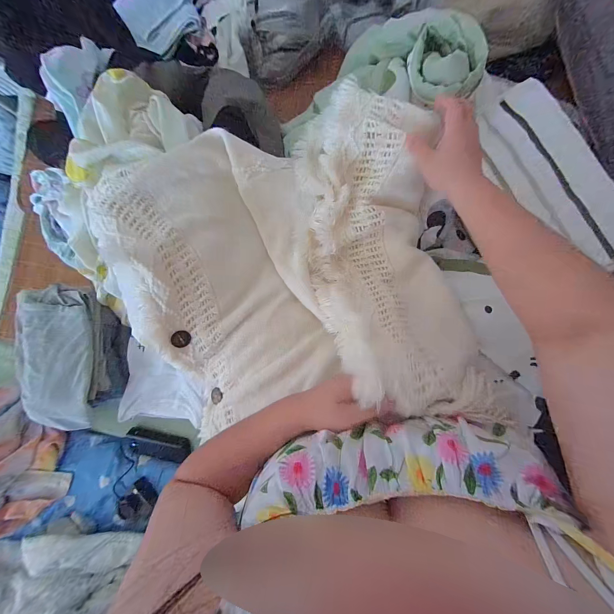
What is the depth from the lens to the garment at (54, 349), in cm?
56.7
